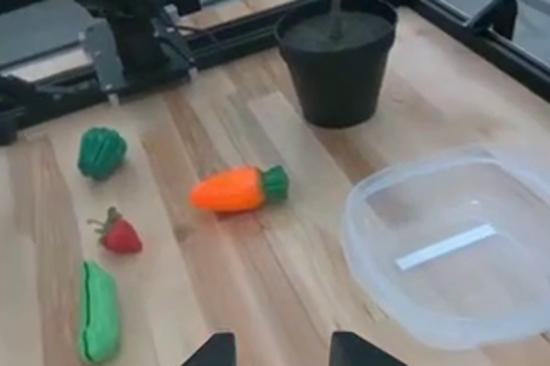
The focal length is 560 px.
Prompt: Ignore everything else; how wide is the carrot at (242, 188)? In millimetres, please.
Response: 39mm

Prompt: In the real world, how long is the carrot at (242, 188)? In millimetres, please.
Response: around 89mm

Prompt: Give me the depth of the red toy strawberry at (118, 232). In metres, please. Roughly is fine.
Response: Roughly 0.50m.

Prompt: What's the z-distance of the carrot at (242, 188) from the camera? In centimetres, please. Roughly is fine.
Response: It's 50cm away.

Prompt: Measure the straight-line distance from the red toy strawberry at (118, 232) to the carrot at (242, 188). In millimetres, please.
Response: About 120mm apart.

